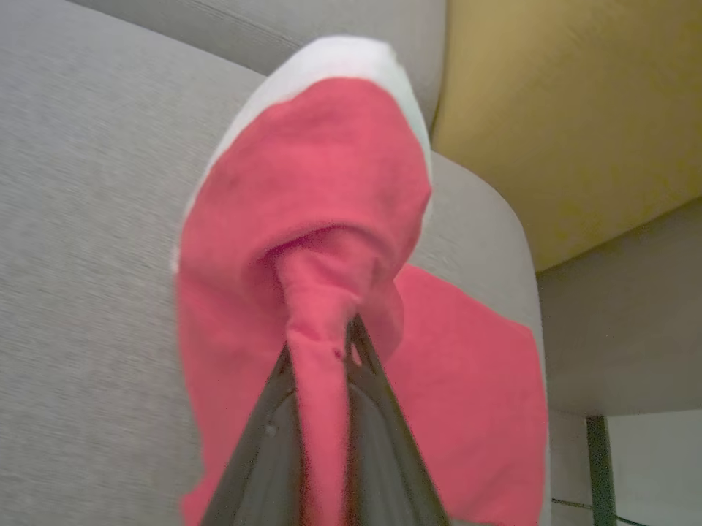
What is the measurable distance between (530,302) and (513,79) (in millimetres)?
246

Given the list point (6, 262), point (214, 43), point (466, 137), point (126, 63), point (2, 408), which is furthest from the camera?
point (466, 137)

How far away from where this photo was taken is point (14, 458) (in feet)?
0.492

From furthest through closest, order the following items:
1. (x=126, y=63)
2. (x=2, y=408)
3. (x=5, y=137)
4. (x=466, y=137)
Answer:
(x=466, y=137)
(x=126, y=63)
(x=5, y=137)
(x=2, y=408)

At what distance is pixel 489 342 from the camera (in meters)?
0.303

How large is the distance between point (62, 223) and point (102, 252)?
0.029 meters

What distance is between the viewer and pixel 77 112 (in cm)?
24.2

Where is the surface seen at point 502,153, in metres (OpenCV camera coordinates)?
(0.182, -0.132, 0.462)

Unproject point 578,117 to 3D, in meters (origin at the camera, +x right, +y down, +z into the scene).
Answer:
(0.235, -0.150, 0.397)

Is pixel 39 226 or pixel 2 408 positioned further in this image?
pixel 39 226

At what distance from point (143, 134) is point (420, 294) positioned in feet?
0.788

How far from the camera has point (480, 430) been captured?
0.861 feet

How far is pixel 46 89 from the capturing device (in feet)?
0.788

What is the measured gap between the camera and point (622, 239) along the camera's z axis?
0.536m

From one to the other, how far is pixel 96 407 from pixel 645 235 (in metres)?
0.638

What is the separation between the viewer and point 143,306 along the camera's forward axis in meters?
0.202

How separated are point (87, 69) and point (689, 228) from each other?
65.7 centimetres

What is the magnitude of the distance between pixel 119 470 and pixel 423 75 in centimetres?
54.7

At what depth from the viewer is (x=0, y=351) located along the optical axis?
0.536ft

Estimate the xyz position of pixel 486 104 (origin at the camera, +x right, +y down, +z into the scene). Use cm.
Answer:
(16.2, -19.0, 45.9)

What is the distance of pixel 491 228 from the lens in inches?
16.15

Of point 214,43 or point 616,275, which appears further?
point 616,275
